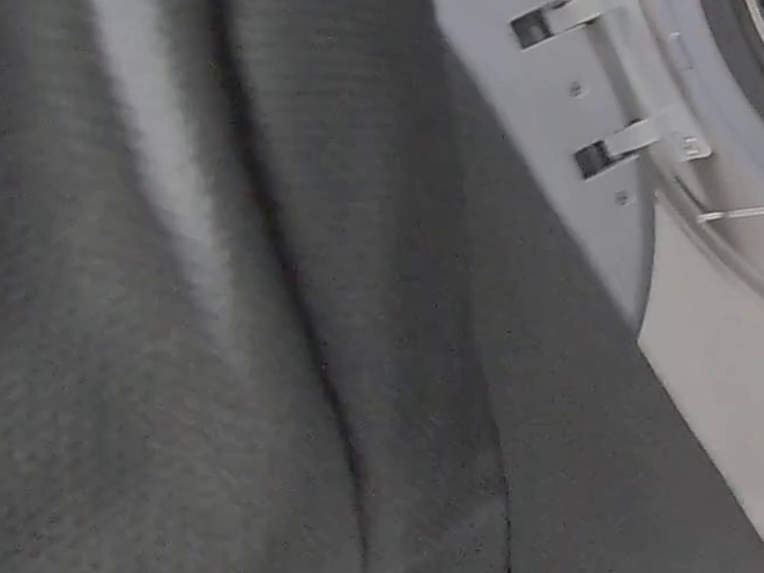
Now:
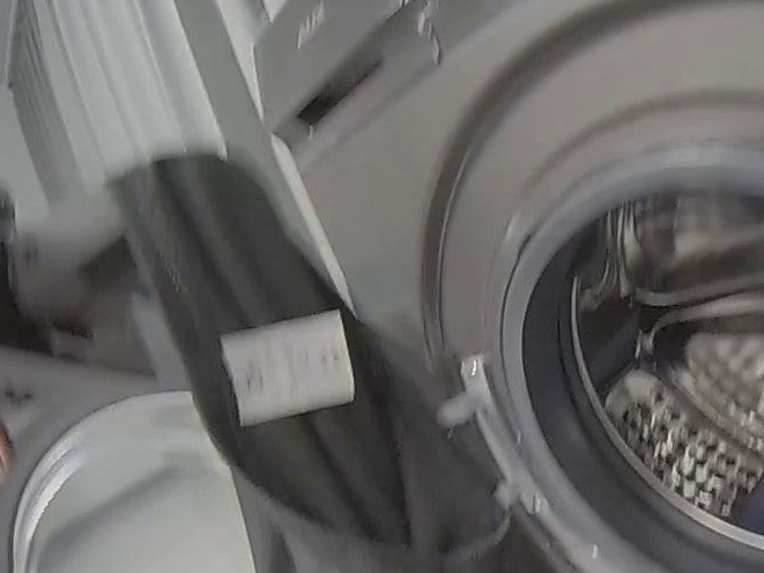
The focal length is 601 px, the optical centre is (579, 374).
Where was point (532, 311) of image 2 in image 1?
out of view
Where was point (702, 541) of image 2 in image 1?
out of view
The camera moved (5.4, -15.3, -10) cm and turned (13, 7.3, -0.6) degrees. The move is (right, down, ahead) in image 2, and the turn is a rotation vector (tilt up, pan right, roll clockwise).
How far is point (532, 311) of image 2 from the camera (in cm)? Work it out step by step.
Same point in image 1: out of view, so can't triangulate
Depth by eye ≈ 37.9 cm
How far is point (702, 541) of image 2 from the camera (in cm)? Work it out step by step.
Same point in image 1: out of view, so can't triangulate
Depth by eye ≈ 45.3 cm
